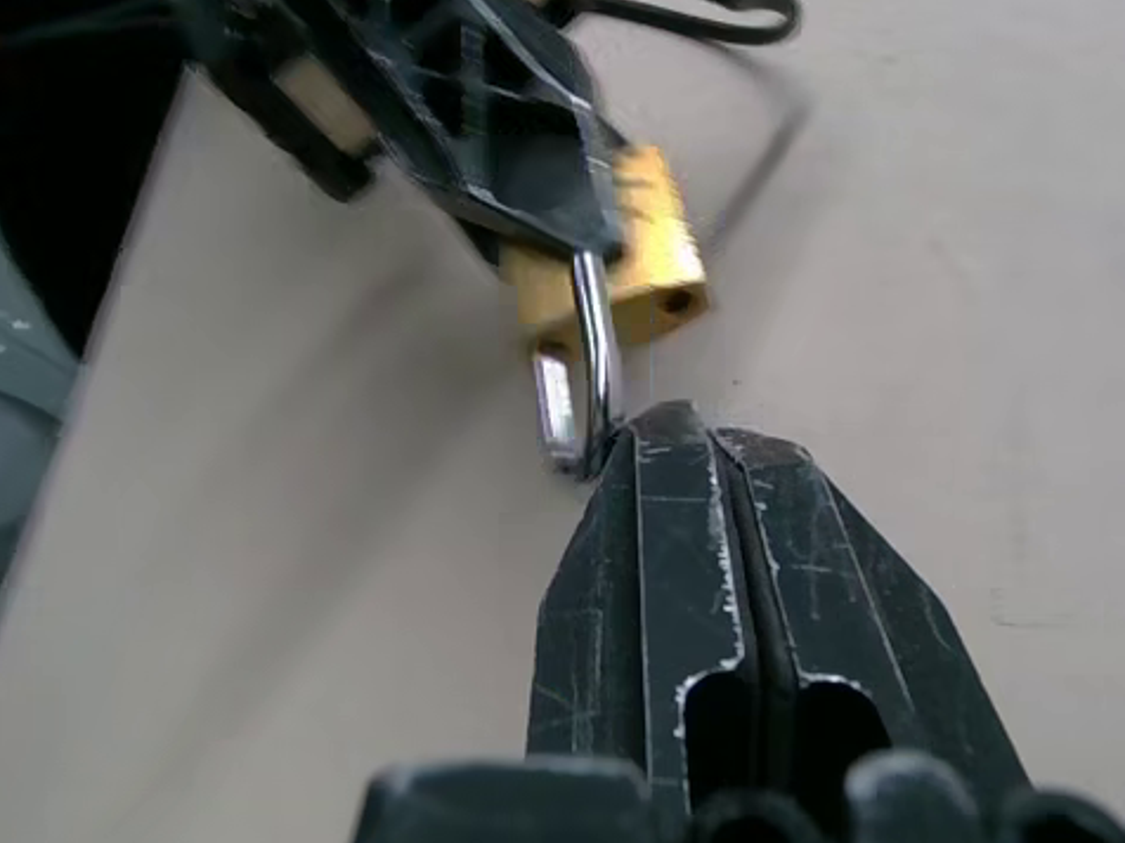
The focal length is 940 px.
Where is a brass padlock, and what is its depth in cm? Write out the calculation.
Location: (580, 305)
Opposite edges: (528, 333), (704, 289)
Size in pixels = sqrt((704 - 528)**2 + (333 - 289)**2) = 181 px
Physical size ~ 2.1 cm
Depth = focal length * physical size / size in pixels = 940 * 2.1 / 181 = 10.9 cm
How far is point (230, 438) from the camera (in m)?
0.218
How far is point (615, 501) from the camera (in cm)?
7.6
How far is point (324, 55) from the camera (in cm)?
12.3
